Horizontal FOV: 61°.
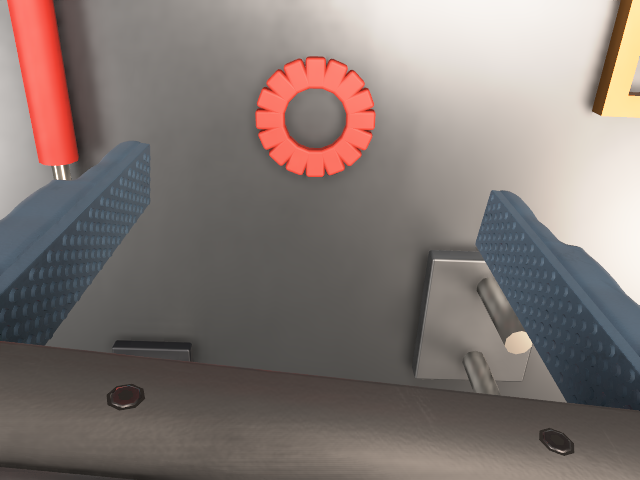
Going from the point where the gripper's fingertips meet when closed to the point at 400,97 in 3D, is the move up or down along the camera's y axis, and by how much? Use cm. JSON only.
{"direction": "up", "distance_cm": 6.7}

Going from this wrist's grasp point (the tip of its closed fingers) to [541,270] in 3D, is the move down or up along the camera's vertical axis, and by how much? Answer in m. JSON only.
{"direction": "down", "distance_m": 0.026}

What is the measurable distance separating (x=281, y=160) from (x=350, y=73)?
0.07 m

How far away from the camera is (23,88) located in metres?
0.31

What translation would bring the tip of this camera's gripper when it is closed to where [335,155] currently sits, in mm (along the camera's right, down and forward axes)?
(9, -34, 115)

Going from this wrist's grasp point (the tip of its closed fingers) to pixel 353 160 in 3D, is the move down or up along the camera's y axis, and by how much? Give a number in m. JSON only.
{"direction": "up", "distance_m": 0.031}

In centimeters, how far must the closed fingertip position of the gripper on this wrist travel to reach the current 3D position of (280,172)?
13.3

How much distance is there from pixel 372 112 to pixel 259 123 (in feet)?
0.22

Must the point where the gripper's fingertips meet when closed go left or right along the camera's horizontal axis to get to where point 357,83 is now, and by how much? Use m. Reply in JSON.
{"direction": "right", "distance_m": 0.021}

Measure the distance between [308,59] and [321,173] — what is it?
2.63 inches

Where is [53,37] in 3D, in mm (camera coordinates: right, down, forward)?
(-142, -108, 287)

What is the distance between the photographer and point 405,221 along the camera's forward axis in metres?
0.35

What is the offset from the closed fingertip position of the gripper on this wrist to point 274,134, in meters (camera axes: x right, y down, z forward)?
(-0.027, -0.045, 0.110)

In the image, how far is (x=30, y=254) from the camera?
11.9cm

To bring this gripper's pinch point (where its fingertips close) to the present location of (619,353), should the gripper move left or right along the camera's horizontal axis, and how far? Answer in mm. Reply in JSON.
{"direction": "right", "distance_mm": 66}

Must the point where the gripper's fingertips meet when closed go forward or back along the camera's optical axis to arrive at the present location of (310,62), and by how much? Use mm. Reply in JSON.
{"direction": "forward", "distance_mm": 92}

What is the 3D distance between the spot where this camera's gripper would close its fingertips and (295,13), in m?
0.14

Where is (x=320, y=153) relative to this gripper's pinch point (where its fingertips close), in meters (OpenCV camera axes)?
(0.000, -0.035, 0.115)

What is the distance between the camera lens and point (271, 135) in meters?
0.32

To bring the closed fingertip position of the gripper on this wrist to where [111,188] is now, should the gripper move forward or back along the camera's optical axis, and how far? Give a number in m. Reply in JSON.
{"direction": "back", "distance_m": 0.047}
